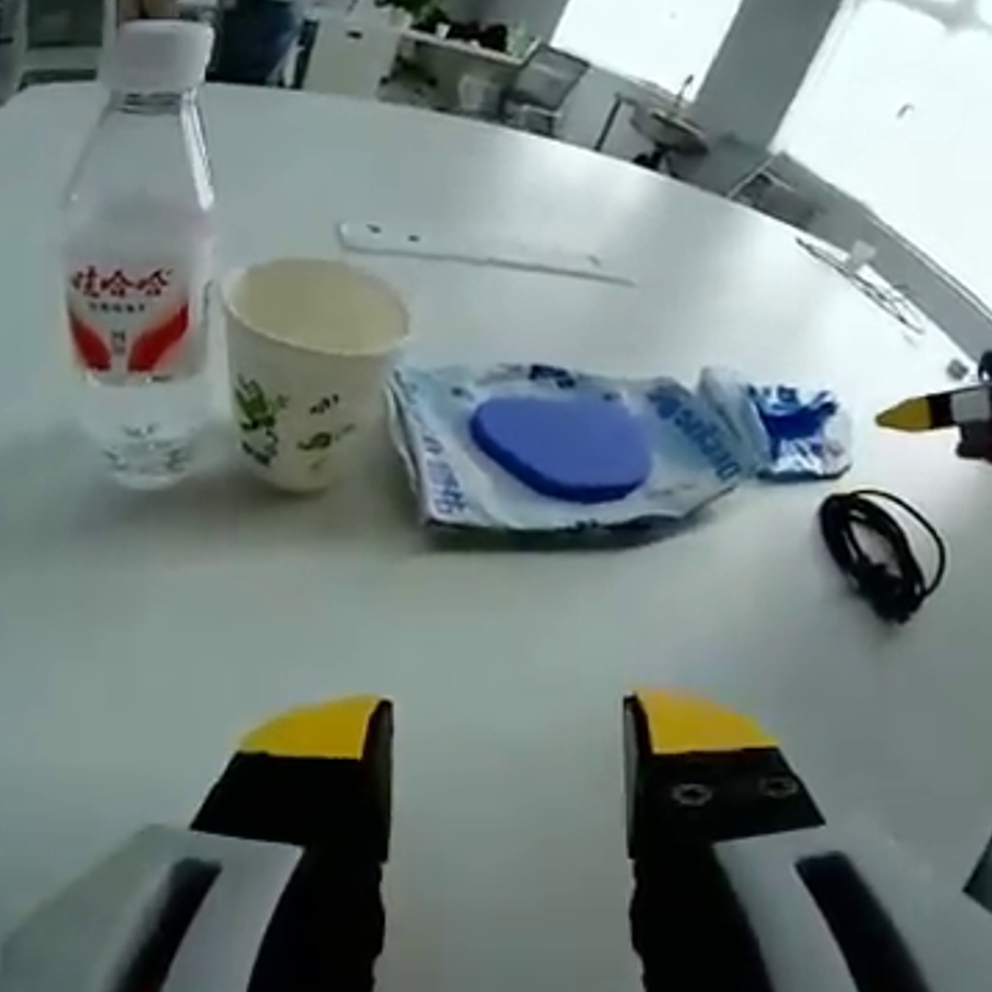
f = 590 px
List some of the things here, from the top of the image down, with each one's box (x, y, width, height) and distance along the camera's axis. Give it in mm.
- clear plastic water bottle: [64, 22, 152, 466]; 141 mm
- office chair: [499, 44, 91, 95]; 2623 mm
- office chair: [704, 141, 119, 89]; 2067 mm
- white plastic strip: [338, 222, 297, 63]; 428 mm
- white paper cup: [224, 258, 186, 235]; 238 mm
- blue wet wipes pack: [391, 363, 357, 177]; 341 mm
- coiled black cable: [817, 488, 131, 135]; 365 mm

